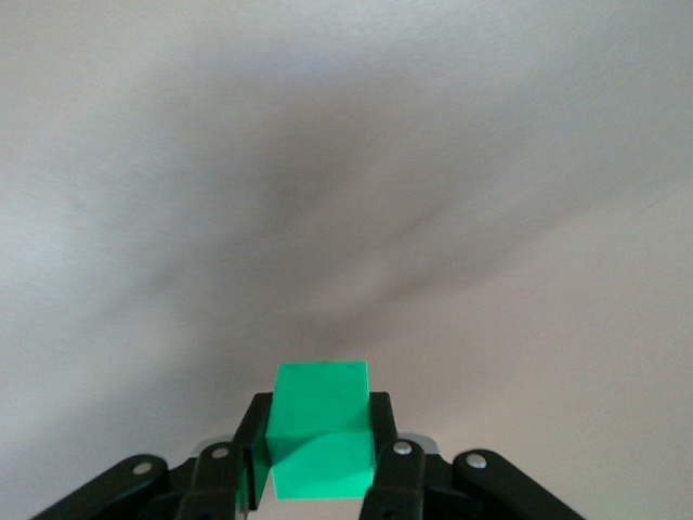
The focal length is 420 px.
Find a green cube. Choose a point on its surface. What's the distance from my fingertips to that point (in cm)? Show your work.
Where the fingertips would meet: at (321, 414), depth ≈ 16.4 cm
Green cube: at (318, 428), depth ≈ 13.9 cm
Ahead = object depth - fingertip depth = 13.9 - 16.4 = -2.5 cm
Right of the fingertips ≈ 0.1 cm
Down from the fingertips ≈ -0.4 cm
Distance = sqrt(ahead^2 + right^2 + down^2) = sqrt((-2.5)^2 + 0.1^2 + (-0.4)^2) = 2.5 cm
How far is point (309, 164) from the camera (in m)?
0.200
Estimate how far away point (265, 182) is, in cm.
20.4
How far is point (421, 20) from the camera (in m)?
0.172
